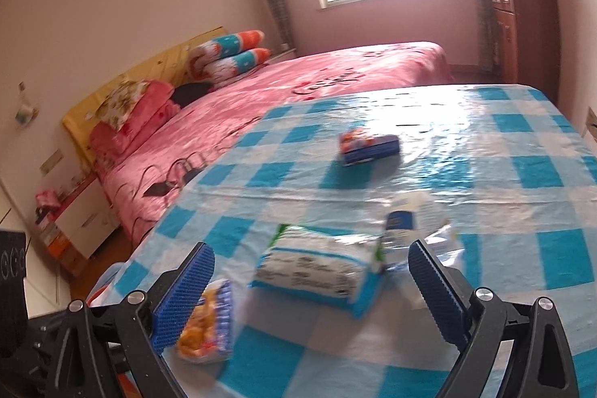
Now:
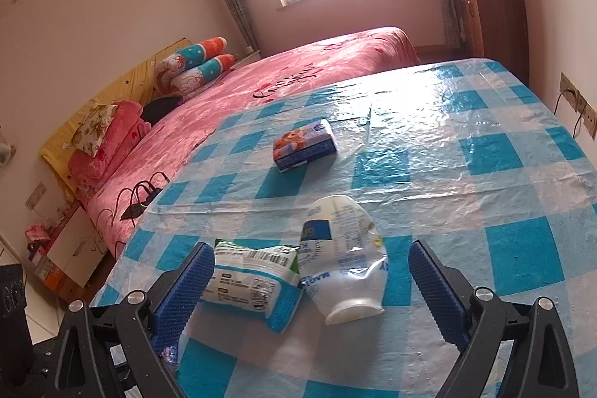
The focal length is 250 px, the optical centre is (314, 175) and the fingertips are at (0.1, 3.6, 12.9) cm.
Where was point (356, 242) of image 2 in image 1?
[436, 235]
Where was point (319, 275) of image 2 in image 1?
[405, 263]
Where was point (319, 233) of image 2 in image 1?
[404, 224]
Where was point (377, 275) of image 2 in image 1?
[458, 264]
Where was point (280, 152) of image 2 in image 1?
[349, 146]
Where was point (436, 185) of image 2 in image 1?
[495, 193]
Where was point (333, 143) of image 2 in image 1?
[398, 144]
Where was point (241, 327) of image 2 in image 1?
[311, 314]
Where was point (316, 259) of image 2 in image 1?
[400, 248]
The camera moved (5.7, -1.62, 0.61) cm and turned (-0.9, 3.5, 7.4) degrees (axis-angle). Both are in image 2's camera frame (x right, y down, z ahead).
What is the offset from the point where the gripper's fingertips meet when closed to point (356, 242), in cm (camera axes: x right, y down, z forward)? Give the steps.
Same point in image 1: (436, 235)
Lens distortion: too large to triangulate
Depth by eye ≈ 16.7 cm
Right of the camera ≈ 3.0 cm
Down from the camera ≈ 4.6 cm
From the fingertips = (right, down, depth) - fingertips = (3.0, 4.6, 16.7) - (0.1, 3.6, 12.9) = (2.9, 1.0, 3.8) cm
Would closing now pinch that exact spot? no
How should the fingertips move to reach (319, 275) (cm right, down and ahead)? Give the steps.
Same point in image 1: (405, 263)
Lens distortion: too large to triangulate
Depth by eye ≈ 15.3 cm
Right of the camera ≈ 0.4 cm
Down from the camera ≈ 6.5 cm
From the fingertips = (right, down, depth) - fingertips = (0.4, 6.5, 15.3) - (0.1, 3.6, 12.9) = (0.3, 2.9, 2.4) cm
Would closing now pinch that exact spot? no
